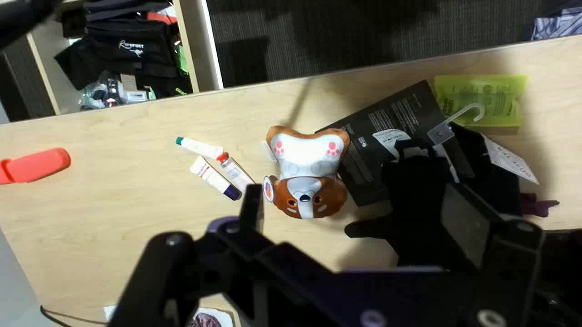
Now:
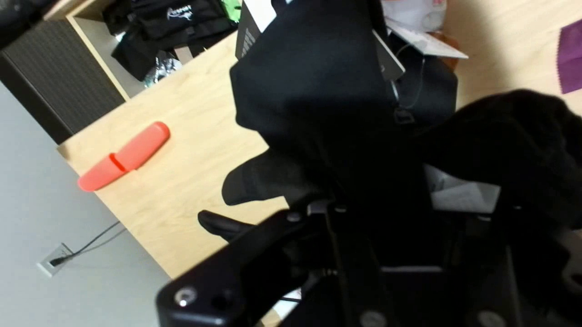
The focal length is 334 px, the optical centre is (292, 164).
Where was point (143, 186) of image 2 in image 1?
[30, 199]
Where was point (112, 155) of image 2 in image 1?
[4, 161]
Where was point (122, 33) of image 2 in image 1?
[76, 39]
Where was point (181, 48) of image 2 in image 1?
[127, 75]
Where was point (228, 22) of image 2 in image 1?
[178, 71]
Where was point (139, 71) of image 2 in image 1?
[80, 81]
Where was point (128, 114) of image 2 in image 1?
[34, 131]
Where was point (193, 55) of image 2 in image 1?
[136, 86]
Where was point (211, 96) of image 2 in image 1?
[118, 146]
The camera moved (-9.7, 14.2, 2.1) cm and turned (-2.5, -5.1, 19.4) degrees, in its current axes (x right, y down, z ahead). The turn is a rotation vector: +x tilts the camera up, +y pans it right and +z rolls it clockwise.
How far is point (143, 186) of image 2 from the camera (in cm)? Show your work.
Match in image 1: (30, 199)
Lens distortion: small
With the camera's turn undone = (30, 199) rotated by (2.5, 5.1, -19.4) degrees = (98, 257)
Parallax in y = 257 - 186 = 71 px
Pixels from centre = 257 - 164 = 93 px
Depth = (focal length * move down - pixels from centre * move ahead) / parallax = (334 * 14.2 - 93 * 2.1) / 71 = (4742.8 - 195.3) / 71 = 4547.5 / 71 = 64.0 cm
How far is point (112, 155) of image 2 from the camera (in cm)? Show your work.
Match in image 1: (4, 161)
Lens distortion: small
With the camera's turn undone = (4, 161) rotated by (2.5, 5.1, -19.4) degrees = (65, 232)
Parallax in y = 232 - 155 = 77 px
Pixels from centre = 232 - 164 = 68 px
Depth = (focal length * move down - pixels from centre * move ahead) / parallax = (334 * 14.2 - 68 * 2.1) / 77 = (4742.8 - 142.8) / 77 = 4600 / 77 = 59.7 cm
